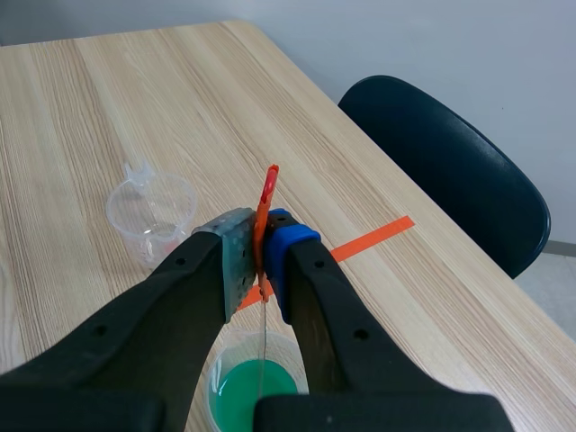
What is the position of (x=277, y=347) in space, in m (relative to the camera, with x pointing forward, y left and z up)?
(0.389, 0.017, -0.148)

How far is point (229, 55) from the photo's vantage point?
743mm

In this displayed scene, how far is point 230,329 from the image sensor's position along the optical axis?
394mm

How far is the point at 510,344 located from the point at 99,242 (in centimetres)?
52.8

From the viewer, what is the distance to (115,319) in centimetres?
6.6

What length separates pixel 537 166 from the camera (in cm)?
112.7

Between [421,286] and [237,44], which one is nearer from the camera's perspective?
[421,286]

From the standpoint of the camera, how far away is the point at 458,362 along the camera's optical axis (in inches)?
16.13

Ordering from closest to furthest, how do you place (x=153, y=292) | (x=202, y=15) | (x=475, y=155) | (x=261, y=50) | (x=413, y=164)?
(x=153, y=292)
(x=475, y=155)
(x=413, y=164)
(x=261, y=50)
(x=202, y=15)

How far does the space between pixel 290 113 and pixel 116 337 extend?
0.63m

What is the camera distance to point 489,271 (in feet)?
1.63

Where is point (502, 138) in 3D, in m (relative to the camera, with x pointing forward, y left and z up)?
(1.051, -0.631, 0.229)

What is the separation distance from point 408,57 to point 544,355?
0.74 metres

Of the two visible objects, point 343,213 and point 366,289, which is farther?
point 343,213

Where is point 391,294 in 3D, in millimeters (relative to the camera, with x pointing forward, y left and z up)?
(452, -125, -104)

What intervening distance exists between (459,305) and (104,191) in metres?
0.50

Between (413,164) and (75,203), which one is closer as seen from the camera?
(75,203)

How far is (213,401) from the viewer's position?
12.86 inches

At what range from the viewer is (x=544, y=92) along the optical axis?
93.0cm

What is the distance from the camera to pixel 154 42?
729 mm

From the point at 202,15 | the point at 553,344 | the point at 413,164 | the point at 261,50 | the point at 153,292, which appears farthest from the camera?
the point at 202,15

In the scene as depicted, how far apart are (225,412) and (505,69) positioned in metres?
1.00
